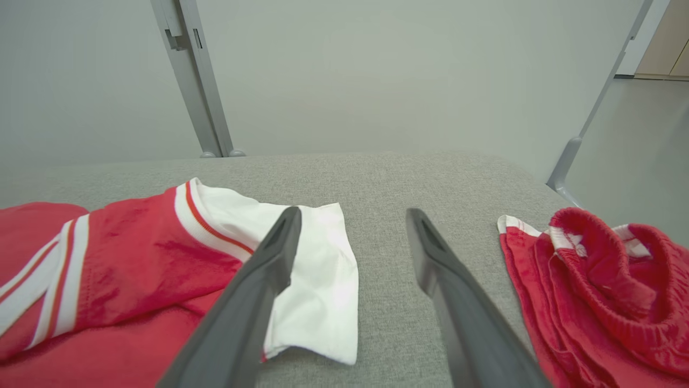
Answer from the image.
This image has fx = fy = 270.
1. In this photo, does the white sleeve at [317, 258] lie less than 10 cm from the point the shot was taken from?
No
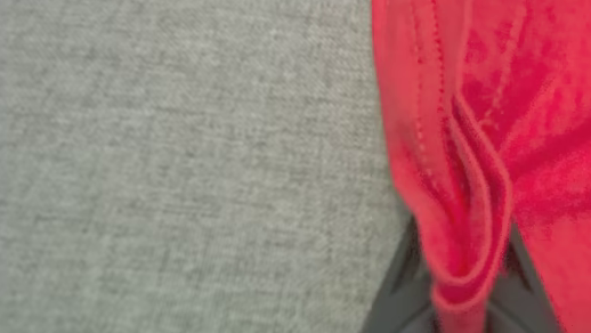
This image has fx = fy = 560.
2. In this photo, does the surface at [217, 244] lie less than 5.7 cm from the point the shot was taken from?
No
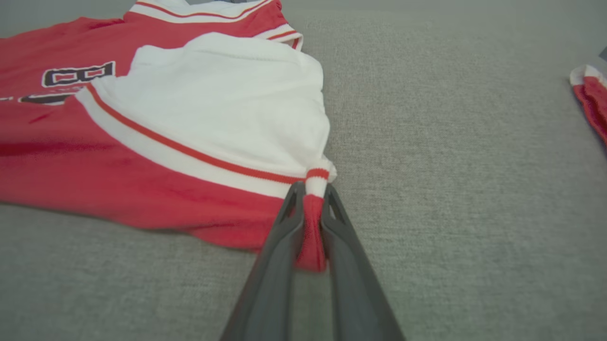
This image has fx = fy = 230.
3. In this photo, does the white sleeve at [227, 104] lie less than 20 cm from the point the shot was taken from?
Yes
